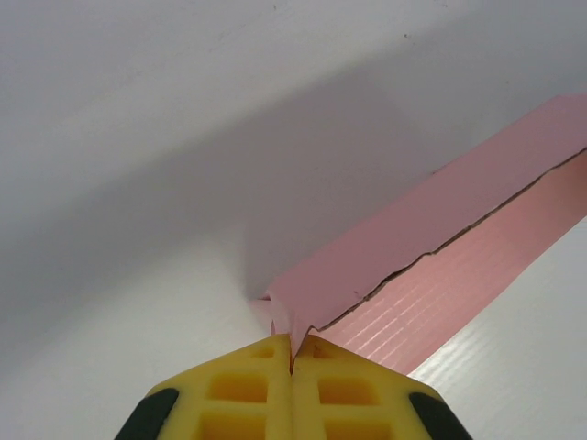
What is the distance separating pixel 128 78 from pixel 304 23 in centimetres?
12.2

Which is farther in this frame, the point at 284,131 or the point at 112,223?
the point at 284,131

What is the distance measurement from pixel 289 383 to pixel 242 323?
0.148 metres

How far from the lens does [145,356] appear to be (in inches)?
7.77

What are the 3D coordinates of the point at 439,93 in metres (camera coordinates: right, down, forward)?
(0.106, -0.090, 0.255)

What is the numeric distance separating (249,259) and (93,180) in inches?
4.04

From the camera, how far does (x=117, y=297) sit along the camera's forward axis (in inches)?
7.88

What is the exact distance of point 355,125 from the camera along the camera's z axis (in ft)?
0.789

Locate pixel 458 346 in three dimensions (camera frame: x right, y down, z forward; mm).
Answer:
(106, 80, 226)

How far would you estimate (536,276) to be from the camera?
243mm

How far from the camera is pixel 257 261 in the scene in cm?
21.6

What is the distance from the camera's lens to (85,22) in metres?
0.223

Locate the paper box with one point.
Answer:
[431, 247]

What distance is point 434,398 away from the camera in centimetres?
6.1

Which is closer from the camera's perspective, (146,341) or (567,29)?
(146,341)

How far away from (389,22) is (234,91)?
126 mm

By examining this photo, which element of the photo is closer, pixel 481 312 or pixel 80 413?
pixel 80 413

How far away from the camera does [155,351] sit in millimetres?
199
